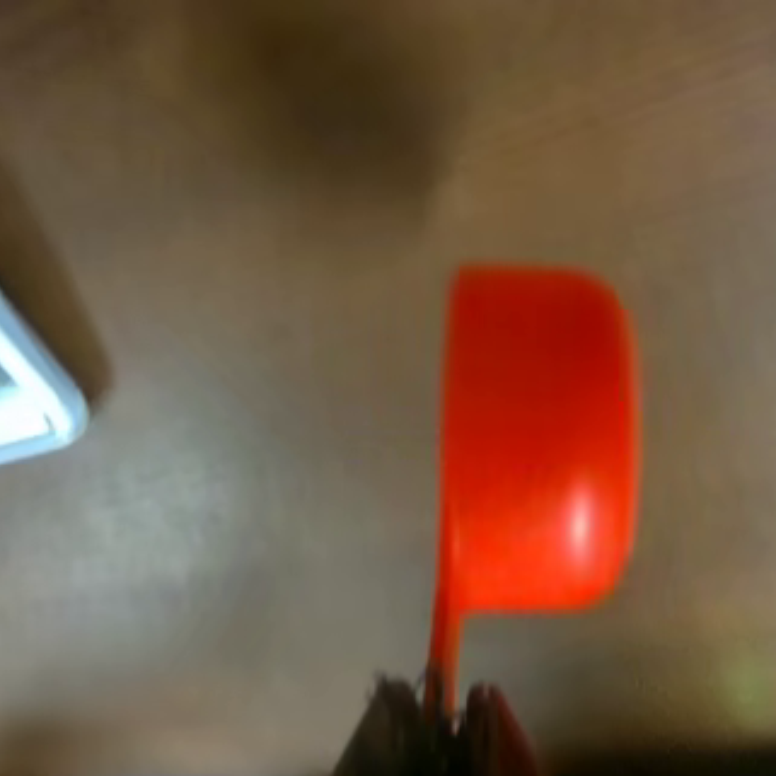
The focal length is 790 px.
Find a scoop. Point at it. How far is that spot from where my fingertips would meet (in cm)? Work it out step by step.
Where the fingertips would meet: pixel (451, 722), depth ≈ 9.5 cm
Scoop: pixel (537, 511), depth ≈ 9.9 cm
Forward = object depth − fingertip depth = 9.9 − 9.5 = 0.4 cm
Right of the fingertips ≈ 1.1 cm
Down from the fingertips ≈ -2.5 cm
Straight-line distance = √(forward² + right² + down²) = √(0.4² + 1.1² + (-2.5)²) = 2.8 cm
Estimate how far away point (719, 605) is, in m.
0.253
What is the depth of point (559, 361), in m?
0.103
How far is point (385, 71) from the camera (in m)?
0.184
